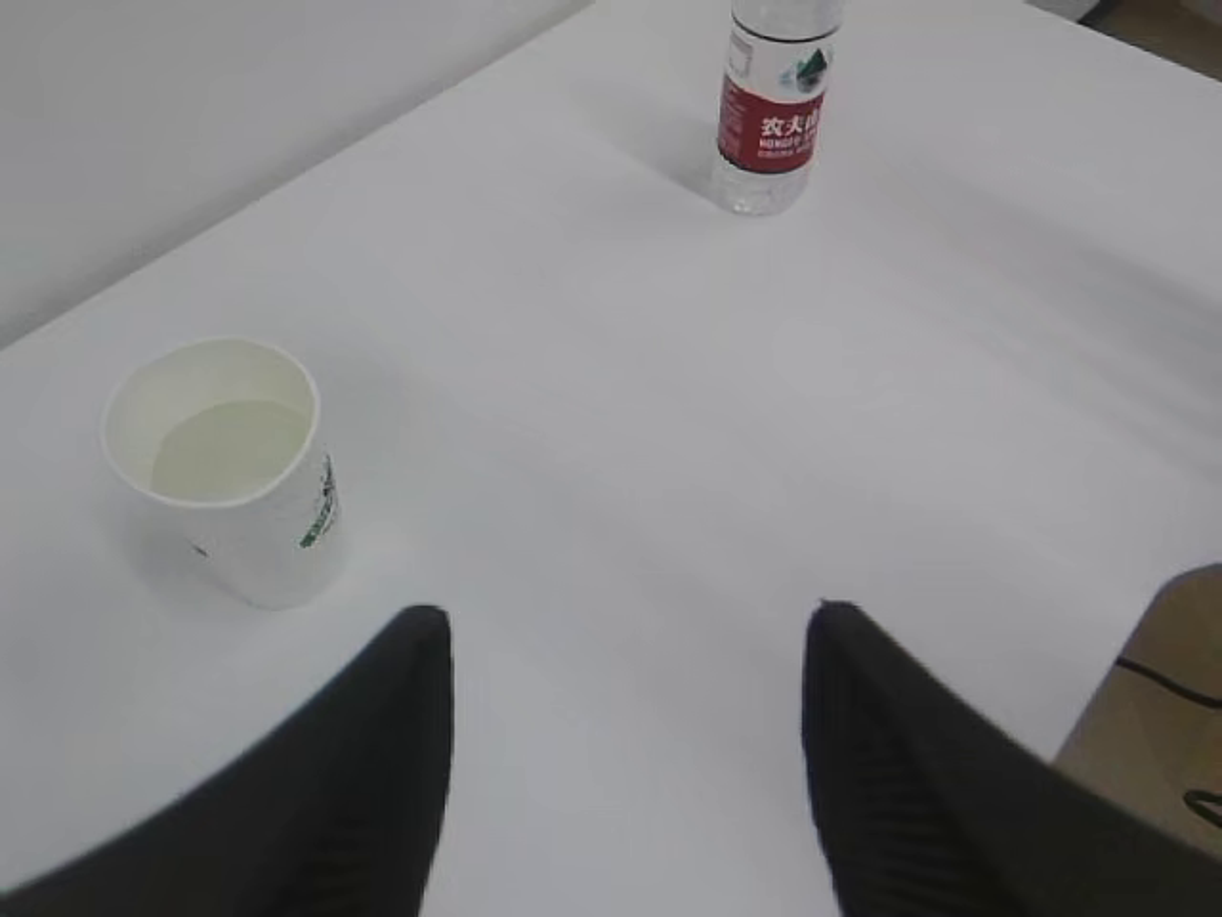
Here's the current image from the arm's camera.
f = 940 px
Depth estimate for the bottle, please. Tell me briefly.

Measured from the camera, the bottle is 55 centimeters away.

Grasp planning: width of the paper cup? Tell me briefly.

For the paper cup, the width is 8 centimeters.

Length of the paper cup? Answer in a sentence.

The longest visible dimension of the paper cup is 12 centimeters.

Find the depth of the paper cup. Answer in a sentence.

The image puts the paper cup at a depth of 43 centimeters.

